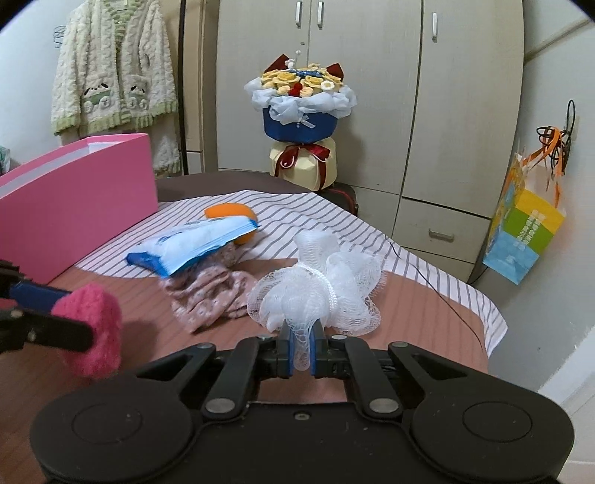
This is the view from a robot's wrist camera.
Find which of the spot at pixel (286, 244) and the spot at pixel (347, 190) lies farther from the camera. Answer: the spot at pixel (347, 190)
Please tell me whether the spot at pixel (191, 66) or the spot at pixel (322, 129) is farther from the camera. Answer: the spot at pixel (191, 66)
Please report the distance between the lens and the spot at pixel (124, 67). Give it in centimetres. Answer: about 71 cm
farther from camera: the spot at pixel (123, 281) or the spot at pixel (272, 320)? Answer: the spot at pixel (123, 281)
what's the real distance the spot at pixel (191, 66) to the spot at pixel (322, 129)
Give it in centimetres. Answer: about 78 cm
